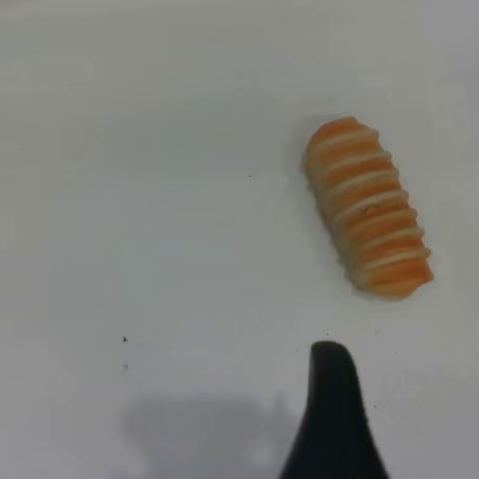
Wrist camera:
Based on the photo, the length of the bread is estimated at 145 millimetres.
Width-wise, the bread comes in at 62 millimetres.
